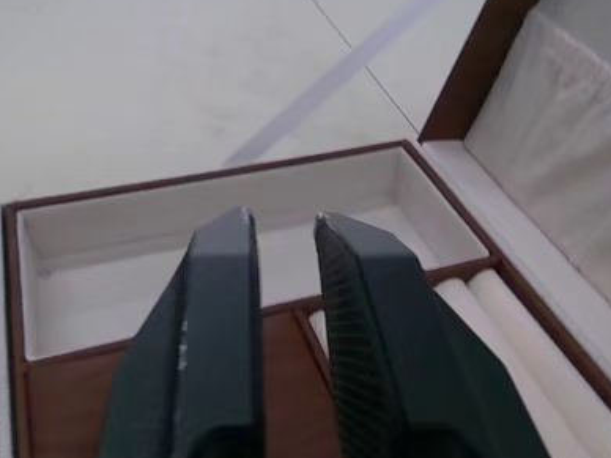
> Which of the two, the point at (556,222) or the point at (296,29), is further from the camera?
The point at (296,29)
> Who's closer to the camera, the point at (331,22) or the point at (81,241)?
The point at (81,241)
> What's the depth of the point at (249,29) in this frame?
41.8 cm
